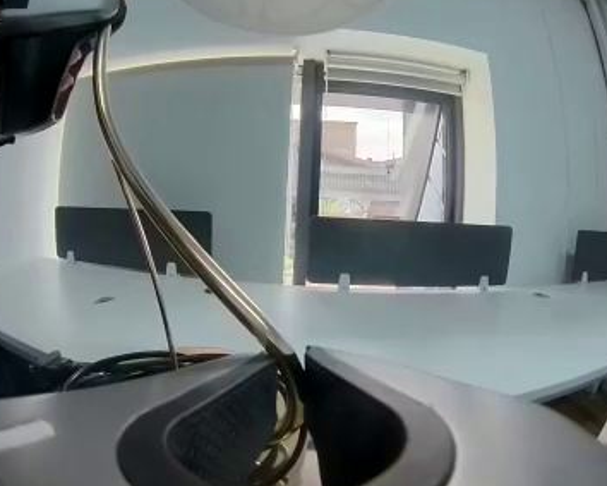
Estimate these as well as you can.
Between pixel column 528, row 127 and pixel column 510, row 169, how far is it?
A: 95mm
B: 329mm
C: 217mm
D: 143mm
C
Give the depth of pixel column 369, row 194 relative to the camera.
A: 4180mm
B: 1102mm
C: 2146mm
B
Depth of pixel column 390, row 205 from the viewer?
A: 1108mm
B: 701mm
A
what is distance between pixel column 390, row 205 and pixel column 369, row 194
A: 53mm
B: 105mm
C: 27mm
B
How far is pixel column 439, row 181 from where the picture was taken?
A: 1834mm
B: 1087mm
B
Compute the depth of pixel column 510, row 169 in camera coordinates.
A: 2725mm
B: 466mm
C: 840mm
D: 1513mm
C
